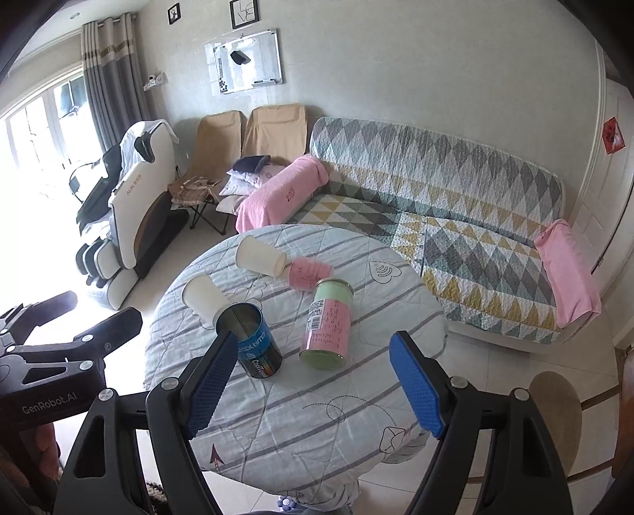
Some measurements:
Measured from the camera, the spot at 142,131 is 138.9 centimetres away.
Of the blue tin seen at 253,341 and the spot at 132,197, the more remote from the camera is the spot at 132,197.
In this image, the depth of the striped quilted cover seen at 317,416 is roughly 29.9 centimetres.
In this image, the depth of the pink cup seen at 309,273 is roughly 42.3 centimetres.
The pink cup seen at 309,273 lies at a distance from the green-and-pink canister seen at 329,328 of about 12.1 centimetres.
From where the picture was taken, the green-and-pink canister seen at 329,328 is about 33.2 centimetres away.
